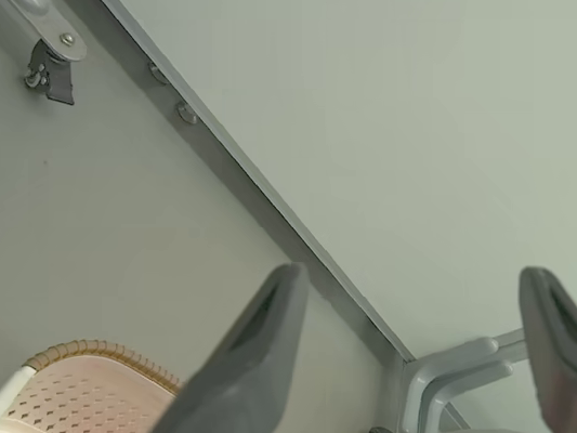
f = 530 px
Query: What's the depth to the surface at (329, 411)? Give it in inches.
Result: roughly 33.0 inches
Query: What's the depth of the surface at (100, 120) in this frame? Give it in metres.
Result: roughly 0.744 metres
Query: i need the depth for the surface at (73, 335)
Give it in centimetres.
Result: roughly 59.1 centimetres
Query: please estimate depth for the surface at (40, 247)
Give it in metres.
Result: roughly 0.609 metres
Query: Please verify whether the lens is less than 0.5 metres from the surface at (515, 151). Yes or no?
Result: no
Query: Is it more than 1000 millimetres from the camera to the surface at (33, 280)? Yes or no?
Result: no
